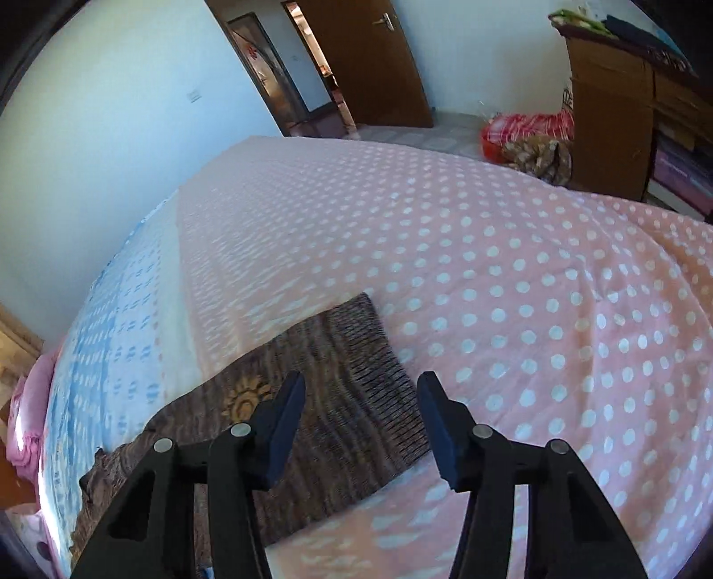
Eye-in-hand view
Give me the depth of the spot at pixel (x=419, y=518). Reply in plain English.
The distance between the lens and the spot at pixel (x=419, y=518) is 10.5 cm.

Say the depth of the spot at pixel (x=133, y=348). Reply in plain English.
The spot at pixel (x=133, y=348) has a depth from the camera of 29.4 cm.

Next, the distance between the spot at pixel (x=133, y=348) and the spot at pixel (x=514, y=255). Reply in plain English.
The 3D distance between the spot at pixel (x=133, y=348) and the spot at pixel (x=514, y=255) comes to 46.5 cm.

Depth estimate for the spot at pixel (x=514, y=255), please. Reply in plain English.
The spot at pixel (x=514, y=255) lies at roughly 16.8 cm from the camera.

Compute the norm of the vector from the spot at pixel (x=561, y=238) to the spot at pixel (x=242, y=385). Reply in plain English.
From the spot at pixel (x=561, y=238) to the spot at pixel (x=242, y=385) it is 26.5 cm.

